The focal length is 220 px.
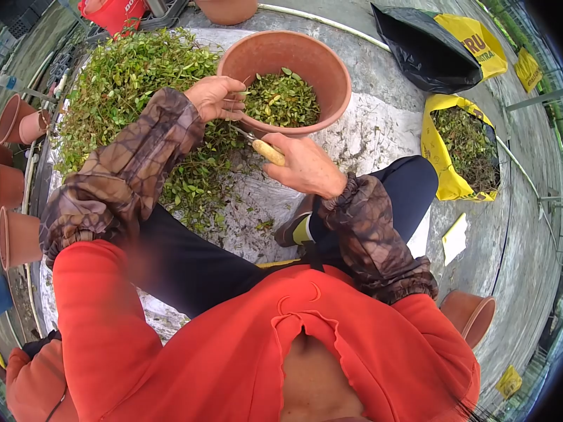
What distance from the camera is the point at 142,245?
0.294 meters

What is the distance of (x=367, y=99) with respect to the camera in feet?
2.293

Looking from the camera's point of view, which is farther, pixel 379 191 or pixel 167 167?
pixel 379 191

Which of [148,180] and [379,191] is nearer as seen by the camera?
[148,180]

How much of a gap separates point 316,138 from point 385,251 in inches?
18.85

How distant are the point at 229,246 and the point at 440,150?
2.605 ft

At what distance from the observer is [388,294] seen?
0.271m

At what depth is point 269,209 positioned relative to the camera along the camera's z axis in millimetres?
659

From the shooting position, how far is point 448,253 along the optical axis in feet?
2.470

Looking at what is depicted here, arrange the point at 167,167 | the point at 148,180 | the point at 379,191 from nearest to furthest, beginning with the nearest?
the point at 148,180, the point at 167,167, the point at 379,191

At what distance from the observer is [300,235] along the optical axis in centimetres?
54.2

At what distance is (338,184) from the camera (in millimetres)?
276

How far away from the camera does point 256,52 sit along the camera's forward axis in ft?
1.461

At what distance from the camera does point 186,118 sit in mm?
217

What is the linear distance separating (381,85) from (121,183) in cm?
94.0

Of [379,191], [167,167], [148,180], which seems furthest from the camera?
[379,191]

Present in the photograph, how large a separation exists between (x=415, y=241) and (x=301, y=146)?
27.81 inches

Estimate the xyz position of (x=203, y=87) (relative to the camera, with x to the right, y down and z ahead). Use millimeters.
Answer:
(-105, -172, 249)

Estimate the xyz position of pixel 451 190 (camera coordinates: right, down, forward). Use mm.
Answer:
(666, -79, 648)

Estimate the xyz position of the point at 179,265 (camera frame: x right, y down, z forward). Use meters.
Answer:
(-0.170, 0.091, 0.325)

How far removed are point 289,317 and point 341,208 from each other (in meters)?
0.150

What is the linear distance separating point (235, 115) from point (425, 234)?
2.718 feet
